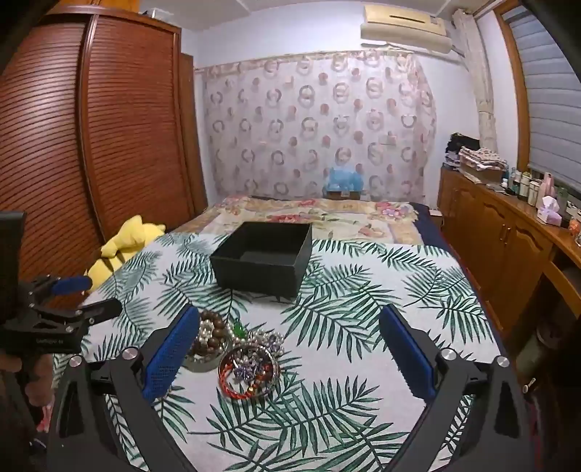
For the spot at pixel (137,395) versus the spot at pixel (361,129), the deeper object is the spot at pixel (361,129).
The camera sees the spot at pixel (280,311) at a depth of 11.3 inches.
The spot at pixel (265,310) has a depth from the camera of 11.4 inches.
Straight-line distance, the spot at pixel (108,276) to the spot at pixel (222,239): 18.4 inches.
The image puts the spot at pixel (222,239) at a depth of 19.1 inches.
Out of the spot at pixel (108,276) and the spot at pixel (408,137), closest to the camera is the spot at pixel (108,276).
